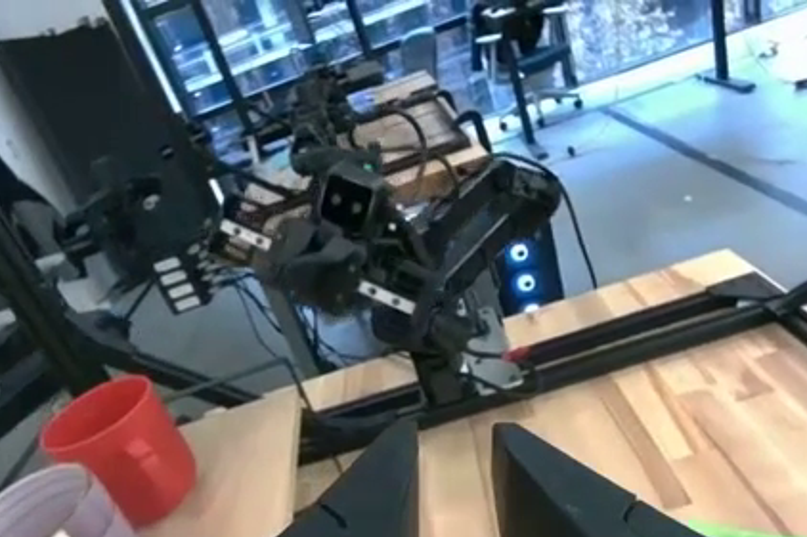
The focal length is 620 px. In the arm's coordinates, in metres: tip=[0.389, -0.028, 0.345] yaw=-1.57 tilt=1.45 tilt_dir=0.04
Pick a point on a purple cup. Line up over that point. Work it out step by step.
Purple cup: pixel (41, 515)
Spot straight below the gripper: below the picture
Gap right in the picture ≈ -0.291 m
Gap up in the picture ≈ 0.200 m
Picture right, in the arm's axes = (cos(yaw), sin(yaw)) = (cos(-1.57), sin(-1.57)) = (0.001, -1.000)
Picture up, in the arm's axes = (-sin(yaw), cos(yaw)) = (1.000, 0.001)
Move = gap right · picture right + gap up · picture up = -0.291 · (0.001, -1.000) + 0.200 · (1.000, 0.001) = (0.200, 0.291) m
New position = tip + move = (0.389, -0.028) + (0.200, 0.291) = (0.589, 0.263) m
Distance to move = √(0.200² + 0.291²) = 0.353 m
Lined up before moving (within 0.02 m)? 0.353 ≥ 0.02, so no
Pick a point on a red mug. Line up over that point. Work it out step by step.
Red mug: pixel (113, 432)
Spot straight below the gripper: below the picture
Gap right in the picture ≈ -0.262 m
Gap up in the picture ≈ 0.260 m
Picture right, in the arm's axes = (cos(yaw), sin(yaw)) = (cos(-1.57), sin(-1.57)) = (0.001, -1.000)
Picture up, in the arm's axes = (-sin(yaw), cos(yaw)) = (1.000, 0.001)
Move = gap right · picture right + gap up · picture up = -0.262 · (0.001, -1.000) + 0.260 · (1.000, 0.001) = (0.260, 0.262) m
New position = tip + move = (0.389, -0.028) + (0.260, 0.262) = (0.649, 0.234) m
Distance to move = √(0.260² + 0.262²) = 0.369 m
Lined up before moving (within 0.02 m)? 0.369 ≥ 0.02, so no
